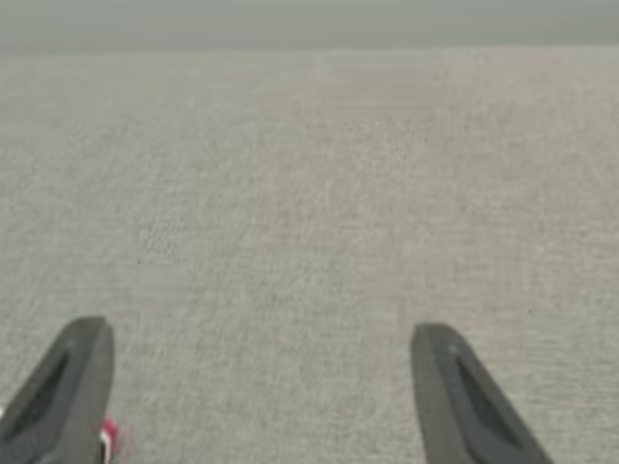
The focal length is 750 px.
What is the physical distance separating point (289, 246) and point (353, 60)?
0.17 m

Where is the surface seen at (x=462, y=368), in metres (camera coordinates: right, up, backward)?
(0.019, -0.018, -0.097)

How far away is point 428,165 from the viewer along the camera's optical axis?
0.33 m

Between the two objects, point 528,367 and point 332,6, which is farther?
point 332,6

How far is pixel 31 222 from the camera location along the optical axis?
1.024 ft

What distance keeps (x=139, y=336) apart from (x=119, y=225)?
6.6 cm

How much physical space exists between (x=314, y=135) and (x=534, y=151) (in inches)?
3.79

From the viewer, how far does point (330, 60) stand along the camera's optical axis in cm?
43.1

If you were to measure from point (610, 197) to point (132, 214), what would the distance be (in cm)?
19.2

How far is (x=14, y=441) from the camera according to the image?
3.15 inches

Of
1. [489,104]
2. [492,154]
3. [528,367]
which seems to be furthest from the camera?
[489,104]

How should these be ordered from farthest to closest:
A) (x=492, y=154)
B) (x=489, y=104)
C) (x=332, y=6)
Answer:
(x=332, y=6)
(x=489, y=104)
(x=492, y=154)

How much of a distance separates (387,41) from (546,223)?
38.3 cm

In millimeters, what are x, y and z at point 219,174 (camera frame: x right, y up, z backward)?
(-40, 25, -332)

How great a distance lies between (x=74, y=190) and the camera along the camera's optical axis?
32.9 centimetres

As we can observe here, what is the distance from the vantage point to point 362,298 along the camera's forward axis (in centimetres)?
26.7

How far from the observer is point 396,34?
0.64 m

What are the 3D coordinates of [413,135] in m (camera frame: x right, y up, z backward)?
(0.046, 0.043, -0.349)

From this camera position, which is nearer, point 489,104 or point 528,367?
point 528,367

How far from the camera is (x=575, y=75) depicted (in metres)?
0.40

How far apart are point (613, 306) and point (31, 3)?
0.62m

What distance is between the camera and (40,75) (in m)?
0.43
